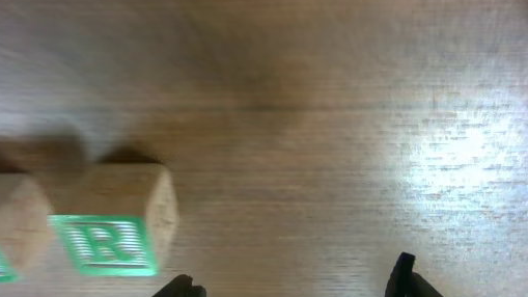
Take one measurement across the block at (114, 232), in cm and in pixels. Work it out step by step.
Actual span ~ 4.0 cm
Opposite edges: (114, 164), (114, 274)
Span in the image = 274 - 164 = 110 px
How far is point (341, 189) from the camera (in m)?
0.14
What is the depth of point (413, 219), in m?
0.15
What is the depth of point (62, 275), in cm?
16.8
